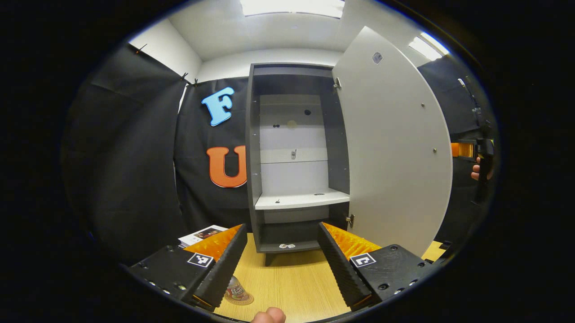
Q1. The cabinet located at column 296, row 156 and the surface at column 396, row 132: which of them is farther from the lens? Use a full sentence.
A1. Between the cabinet located at column 296, row 156 and the surface at column 396, row 132, the greater distance from the camera belongs to the cabinet located at column 296, row 156.

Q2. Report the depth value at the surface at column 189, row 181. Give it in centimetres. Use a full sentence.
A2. The surface at column 189, row 181 sits 76.9 centimetres from the camera.

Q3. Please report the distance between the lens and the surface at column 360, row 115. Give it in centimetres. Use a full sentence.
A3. The distance from the camera to the surface at column 360, row 115 is 38.0 centimetres.

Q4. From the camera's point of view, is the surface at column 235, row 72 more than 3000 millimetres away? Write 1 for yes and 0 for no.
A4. 0

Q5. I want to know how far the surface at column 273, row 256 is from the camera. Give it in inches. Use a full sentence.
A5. The camera is separated from the surface at column 273, row 256 by 20.7 inches.

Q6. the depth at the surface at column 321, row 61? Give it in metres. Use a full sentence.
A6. Looking through the camera, the surface at column 321, row 61 is about 1.317 metres away.

